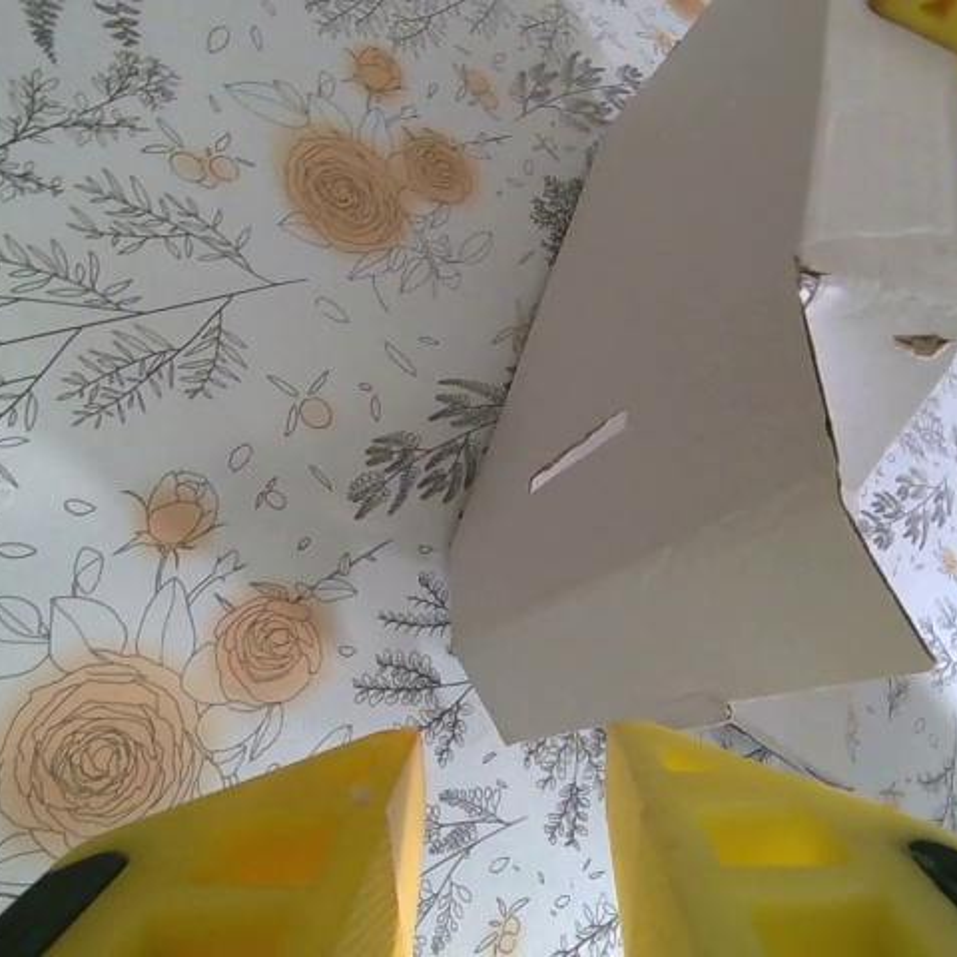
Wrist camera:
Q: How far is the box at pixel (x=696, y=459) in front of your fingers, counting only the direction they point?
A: ~4.8 cm.
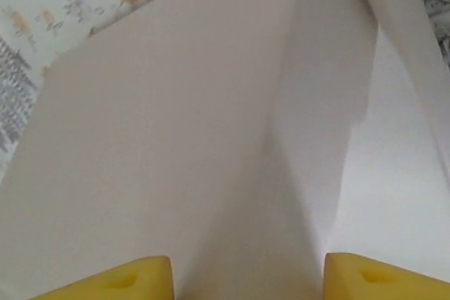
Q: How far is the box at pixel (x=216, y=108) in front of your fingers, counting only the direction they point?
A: ~4.3 cm.
